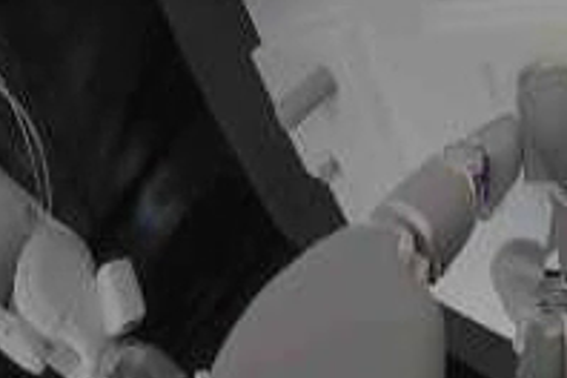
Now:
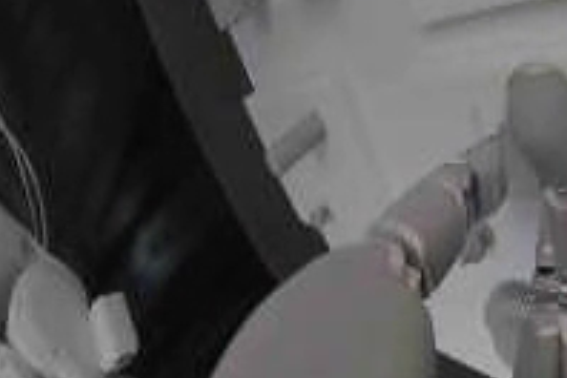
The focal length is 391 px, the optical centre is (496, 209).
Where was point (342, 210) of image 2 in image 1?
[351, 164]
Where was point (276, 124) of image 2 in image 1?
[284, 78]
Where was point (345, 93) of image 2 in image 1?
[355, 47]
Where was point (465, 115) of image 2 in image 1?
[479, 74]
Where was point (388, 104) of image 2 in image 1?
[399, 59]
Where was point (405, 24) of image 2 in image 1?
out of view
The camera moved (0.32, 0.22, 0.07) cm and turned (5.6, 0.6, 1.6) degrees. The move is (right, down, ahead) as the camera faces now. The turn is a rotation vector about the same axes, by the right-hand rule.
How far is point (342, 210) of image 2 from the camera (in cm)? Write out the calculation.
In image 1: (351, 164)
Lens distortion: too large to triangulate
Depth ≈ 26.6 cm
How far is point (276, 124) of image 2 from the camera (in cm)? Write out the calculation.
In image 1: (284, 78)
Lens distortion: too large to triangulate
Depth ≈ 25.7 cm
